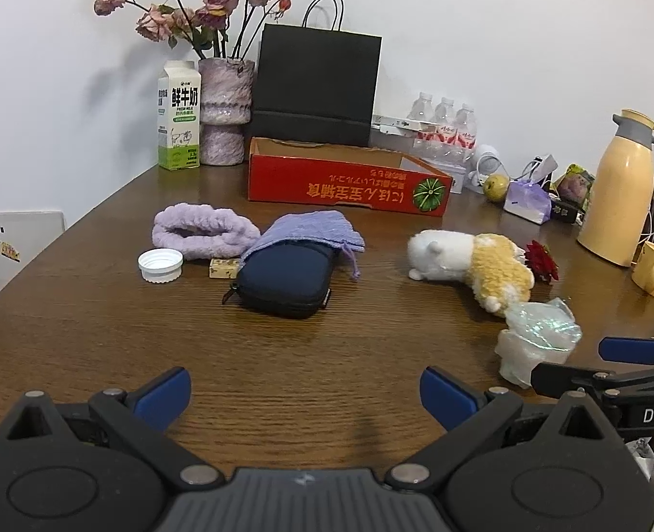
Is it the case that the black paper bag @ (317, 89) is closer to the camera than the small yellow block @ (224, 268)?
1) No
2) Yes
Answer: 1) No
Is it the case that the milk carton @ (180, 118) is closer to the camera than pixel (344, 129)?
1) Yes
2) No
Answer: 1) Yes
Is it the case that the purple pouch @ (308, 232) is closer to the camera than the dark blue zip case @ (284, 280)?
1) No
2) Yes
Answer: 1) No
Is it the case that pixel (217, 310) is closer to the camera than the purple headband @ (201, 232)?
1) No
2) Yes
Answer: 2) Yes
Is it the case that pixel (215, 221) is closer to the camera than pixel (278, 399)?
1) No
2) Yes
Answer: 1) No
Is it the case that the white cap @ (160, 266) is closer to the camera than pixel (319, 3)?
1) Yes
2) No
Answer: 1) Yes
